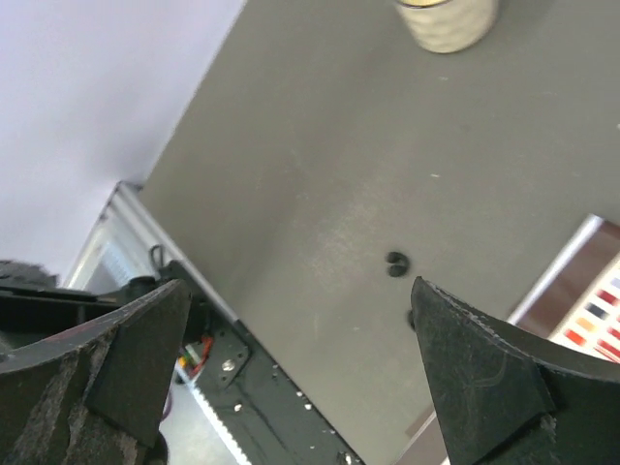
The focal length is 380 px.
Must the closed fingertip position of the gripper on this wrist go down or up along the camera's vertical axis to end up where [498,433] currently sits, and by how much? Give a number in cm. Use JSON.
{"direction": "down", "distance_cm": 2.4}

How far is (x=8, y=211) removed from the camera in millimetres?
573

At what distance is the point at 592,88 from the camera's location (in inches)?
13.24

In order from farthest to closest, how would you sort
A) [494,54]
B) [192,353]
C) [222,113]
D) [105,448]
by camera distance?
[222,113] → [192,353] → [494,54] → [105,448]

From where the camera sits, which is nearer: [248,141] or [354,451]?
[354,451]

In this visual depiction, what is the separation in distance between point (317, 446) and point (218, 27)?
63.6 cm

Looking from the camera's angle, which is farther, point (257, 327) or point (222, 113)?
point (222, 113)

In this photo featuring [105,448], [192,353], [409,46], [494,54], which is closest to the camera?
[105,448]

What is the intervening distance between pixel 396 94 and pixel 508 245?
0.675 feet

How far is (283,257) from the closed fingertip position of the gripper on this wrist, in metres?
0.332

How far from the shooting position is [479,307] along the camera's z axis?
361 millimetres

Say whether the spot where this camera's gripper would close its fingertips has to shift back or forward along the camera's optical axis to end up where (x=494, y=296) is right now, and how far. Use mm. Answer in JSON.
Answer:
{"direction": "forward", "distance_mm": 206}

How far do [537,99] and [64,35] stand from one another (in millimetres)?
569

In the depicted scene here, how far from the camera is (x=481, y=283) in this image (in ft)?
1.187

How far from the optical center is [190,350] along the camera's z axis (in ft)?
1.748

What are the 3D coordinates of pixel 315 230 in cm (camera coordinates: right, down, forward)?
(0.7, -0.7, 46.2)

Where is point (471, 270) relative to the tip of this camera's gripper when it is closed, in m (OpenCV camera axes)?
(0.161, 0.014, 0.219)

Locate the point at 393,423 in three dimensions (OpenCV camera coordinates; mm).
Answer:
(86, 193, 386)

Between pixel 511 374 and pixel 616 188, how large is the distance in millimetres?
332

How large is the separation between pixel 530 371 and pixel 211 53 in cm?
66.8

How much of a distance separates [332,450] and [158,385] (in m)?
0.357

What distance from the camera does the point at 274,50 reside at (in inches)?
20.89

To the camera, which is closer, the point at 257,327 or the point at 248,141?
the point at 257,327

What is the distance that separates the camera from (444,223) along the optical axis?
0.386m

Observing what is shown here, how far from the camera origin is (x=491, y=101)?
378mm

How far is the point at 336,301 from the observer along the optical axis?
43.6 centimetres

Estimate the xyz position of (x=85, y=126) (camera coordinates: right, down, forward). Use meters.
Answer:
(-0.344, -0.167, 0.576)
